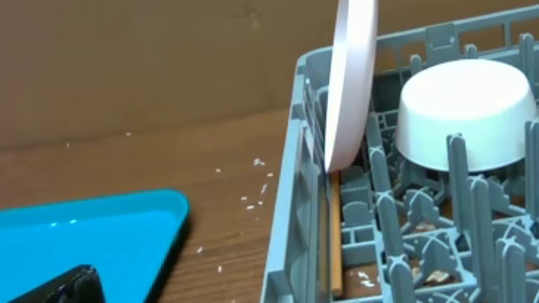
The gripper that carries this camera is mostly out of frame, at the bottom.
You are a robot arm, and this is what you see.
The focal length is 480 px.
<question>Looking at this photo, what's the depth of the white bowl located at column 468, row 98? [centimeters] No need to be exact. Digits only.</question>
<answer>35</answer>
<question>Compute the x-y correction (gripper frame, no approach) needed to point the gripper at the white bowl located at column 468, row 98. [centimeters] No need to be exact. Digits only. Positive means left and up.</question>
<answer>(-10, -6)</answer>
